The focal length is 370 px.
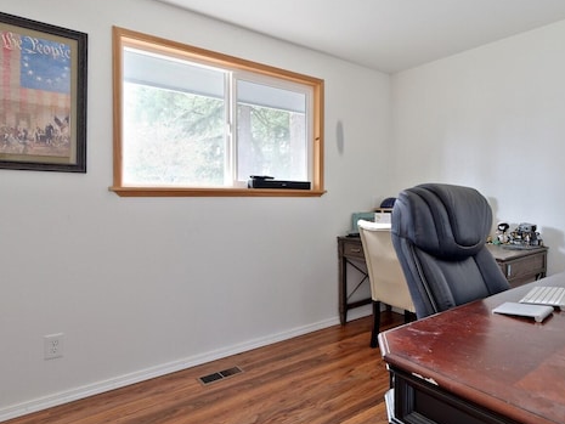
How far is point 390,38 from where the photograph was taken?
8.92ft

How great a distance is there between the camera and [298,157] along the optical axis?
310 cm

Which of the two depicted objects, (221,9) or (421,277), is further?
(221,9)

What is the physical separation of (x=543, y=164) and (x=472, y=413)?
2.49 m

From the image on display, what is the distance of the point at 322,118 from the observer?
3060mm

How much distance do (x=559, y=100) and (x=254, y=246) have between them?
2333mm

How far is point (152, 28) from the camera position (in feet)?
7.58

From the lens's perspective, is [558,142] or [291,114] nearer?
[558,142]

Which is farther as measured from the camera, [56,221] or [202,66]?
[202,66]

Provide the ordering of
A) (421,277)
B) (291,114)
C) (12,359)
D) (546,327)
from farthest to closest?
(291,114) → (12,359) → (421,277) → (546,327)

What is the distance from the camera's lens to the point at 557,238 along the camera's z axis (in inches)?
95.8

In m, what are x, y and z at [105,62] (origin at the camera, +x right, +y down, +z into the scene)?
(-0.99, -0.84, 2.17)

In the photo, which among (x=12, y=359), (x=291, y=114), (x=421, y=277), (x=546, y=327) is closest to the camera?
(x=546, y=327)

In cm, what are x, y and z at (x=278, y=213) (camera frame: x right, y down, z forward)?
(-2, 1, 284)

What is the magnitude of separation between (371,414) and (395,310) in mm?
1689

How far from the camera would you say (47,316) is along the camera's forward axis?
2061 mm

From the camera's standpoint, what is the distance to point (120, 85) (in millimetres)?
2227

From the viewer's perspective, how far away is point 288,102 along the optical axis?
119 inches

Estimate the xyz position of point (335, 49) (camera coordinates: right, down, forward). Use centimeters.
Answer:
(44, -131, 295)

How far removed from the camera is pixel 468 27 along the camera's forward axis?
2499 mm

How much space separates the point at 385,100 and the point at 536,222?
172cm

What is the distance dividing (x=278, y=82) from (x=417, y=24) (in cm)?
108

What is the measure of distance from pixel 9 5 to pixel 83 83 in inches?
17.5
